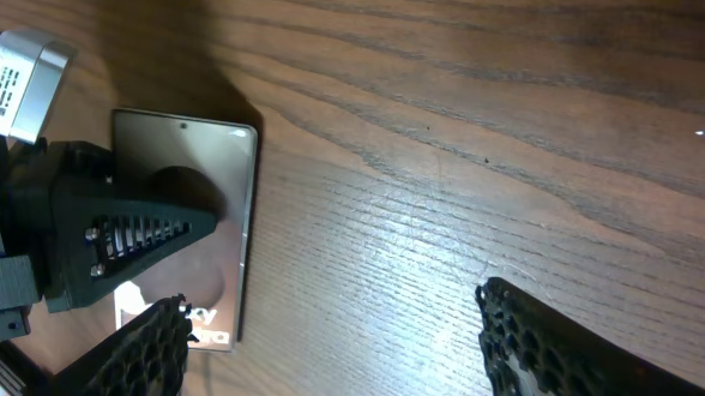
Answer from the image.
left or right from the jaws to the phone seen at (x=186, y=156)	left
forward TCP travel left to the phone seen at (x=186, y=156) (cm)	13.0
